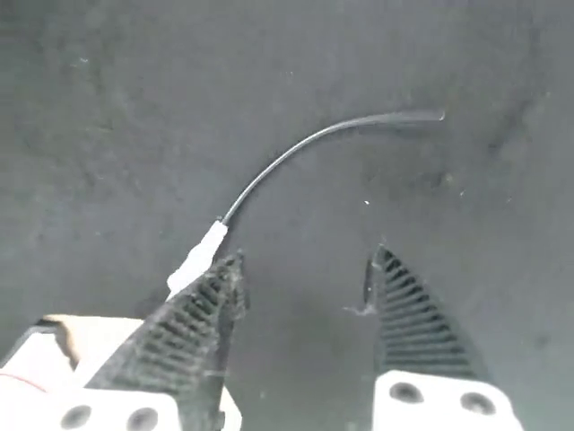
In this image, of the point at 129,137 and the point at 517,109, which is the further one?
the point at 517,109

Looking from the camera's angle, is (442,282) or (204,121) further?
(442,282)

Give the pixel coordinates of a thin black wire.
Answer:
[296,149]

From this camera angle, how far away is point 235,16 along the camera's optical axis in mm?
183

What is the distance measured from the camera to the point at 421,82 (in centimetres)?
20.4

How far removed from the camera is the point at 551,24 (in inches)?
8.11

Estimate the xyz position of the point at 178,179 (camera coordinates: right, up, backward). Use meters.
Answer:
(-0.051, 0.015, -0.199)

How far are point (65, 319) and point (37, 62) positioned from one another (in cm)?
12.5

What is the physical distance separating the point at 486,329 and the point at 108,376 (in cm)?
24.0

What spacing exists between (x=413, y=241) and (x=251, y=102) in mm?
116

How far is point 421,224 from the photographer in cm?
22.6

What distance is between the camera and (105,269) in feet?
0.677

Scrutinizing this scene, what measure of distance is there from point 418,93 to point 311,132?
2.26 inches

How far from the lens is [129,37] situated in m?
0.179

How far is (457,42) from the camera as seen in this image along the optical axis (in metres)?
0.201

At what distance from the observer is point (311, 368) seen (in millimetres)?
243

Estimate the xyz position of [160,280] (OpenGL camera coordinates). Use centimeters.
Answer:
(-6.3, -3.7, -21.3)

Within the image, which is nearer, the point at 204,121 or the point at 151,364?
the point at 151,364
